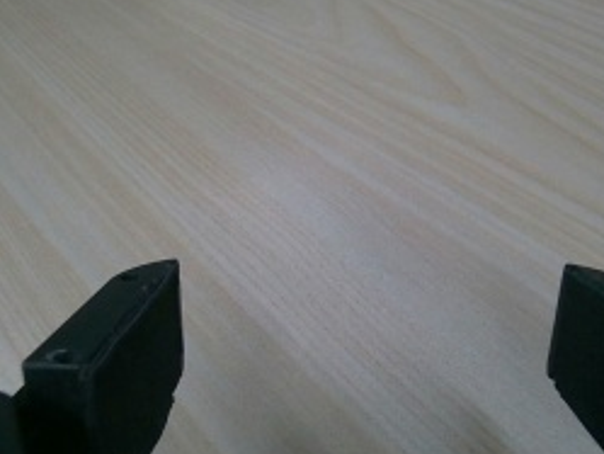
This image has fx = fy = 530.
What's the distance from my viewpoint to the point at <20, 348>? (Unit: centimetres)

It's 13.9 centimetres away.

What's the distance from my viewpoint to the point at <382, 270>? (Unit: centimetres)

It's 14.5 centimetres away.

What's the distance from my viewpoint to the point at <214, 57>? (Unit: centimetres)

It's 20.5 centimetres away.

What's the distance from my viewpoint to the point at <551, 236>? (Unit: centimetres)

It's 14.7 centimetres away.

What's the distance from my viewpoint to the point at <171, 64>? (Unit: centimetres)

It's 20.4 centimetres away.

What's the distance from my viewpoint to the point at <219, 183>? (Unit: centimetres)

It's 16.8 centimetres away.

